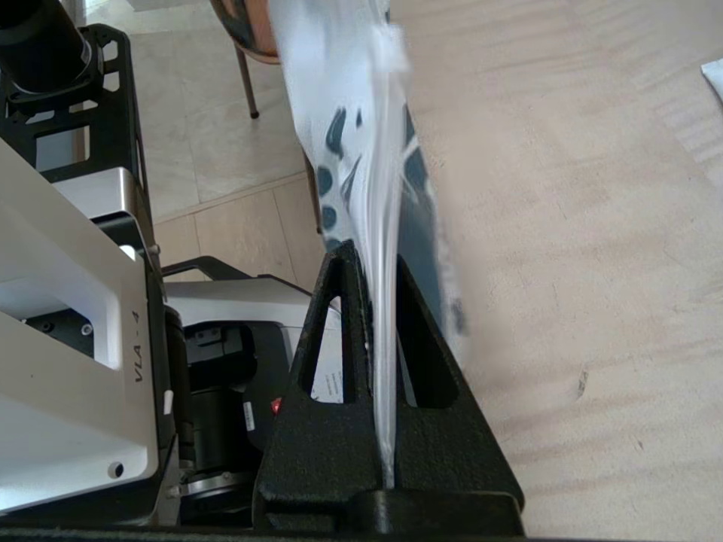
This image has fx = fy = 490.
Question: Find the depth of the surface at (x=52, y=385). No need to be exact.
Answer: 25 centimetres

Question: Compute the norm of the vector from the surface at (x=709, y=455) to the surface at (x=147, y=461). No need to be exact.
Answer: 34 centimetres

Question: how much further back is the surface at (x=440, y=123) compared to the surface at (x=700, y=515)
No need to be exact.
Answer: 8 centimetres

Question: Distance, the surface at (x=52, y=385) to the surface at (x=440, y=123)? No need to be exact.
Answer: 24 centimetres

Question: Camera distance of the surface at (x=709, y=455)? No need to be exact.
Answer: 16 centimetres

